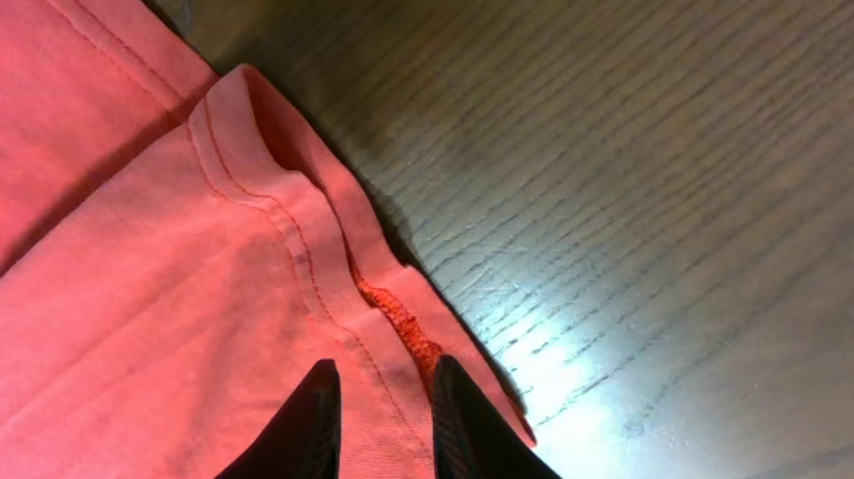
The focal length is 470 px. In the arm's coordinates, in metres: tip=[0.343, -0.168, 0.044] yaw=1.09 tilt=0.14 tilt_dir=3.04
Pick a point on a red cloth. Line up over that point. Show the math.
Red cloth: at (188, 268)
Spot straight below the gripper: (392, 285)
Gap right in the picture ≈ -0.065 m
Gap up in the picture ≈ 0.003 m
Picture right, in the arm's axes = (cos(yaw), sin(yaw)) = (cos(1.09), sin(1.09)) = (0.462, 0.887)
Picture up, in the arm's axes = (-sin(yaw), cos(yaw)) = (-0.887, 0.462)
Move = gap right × picture right + gap up × picture up = -0.065 × (0.462, 0.887) + 0.003 × (-0.887, 0.462) = (-0.033, -0.056) m
Target = tip + move = (0.343, -0.168) + (-0.033, -0.056) = (0.310, -0.224) m
Distance to move = √((-0.033)² + (-0.056)²) = 0.065 m
Lined up before the move (within 0.02 m)? 0.065 ≥ 0.02, so no
